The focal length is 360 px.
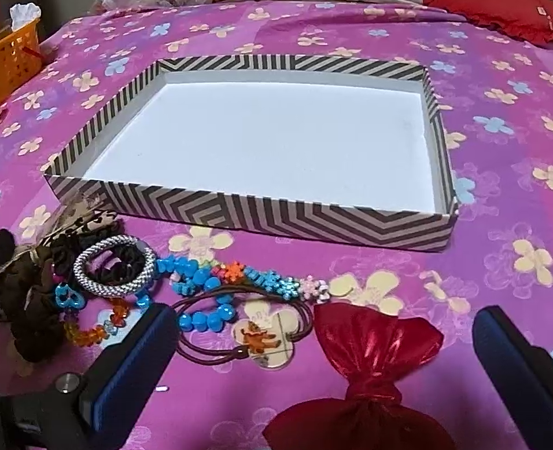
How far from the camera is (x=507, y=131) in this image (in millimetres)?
299

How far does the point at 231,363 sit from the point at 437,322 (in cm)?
11.9

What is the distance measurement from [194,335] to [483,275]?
0.18 metres

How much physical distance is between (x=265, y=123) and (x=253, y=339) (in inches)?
8.54

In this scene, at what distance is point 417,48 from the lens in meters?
0.45

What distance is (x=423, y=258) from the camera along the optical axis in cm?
21.6

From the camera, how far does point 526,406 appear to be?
0.205ft

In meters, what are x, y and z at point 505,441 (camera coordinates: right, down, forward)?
(0.113, 0.116, 0.130)

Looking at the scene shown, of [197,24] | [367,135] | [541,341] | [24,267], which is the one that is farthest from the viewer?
[197,24]

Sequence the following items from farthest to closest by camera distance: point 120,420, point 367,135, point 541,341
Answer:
point 367,135, point 541,341, point 120,420

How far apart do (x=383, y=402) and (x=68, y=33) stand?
3.282ft

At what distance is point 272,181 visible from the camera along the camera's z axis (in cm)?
27.8

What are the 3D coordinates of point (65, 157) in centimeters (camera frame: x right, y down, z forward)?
(-20.0, -5.9, 28.6)

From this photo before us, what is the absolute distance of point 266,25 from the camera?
1.683ft

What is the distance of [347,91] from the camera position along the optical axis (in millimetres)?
361

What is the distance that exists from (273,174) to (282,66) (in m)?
0.16

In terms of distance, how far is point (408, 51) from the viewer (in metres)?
0.44

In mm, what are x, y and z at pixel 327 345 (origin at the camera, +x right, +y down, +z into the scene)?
(25, 62, 174)

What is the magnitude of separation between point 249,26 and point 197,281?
490 millimetres

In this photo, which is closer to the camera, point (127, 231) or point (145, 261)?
point (145, 261)

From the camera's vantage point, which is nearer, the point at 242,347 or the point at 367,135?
the point at 242,347

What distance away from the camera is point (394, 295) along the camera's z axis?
0.20 metres

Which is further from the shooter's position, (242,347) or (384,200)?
(384,200)
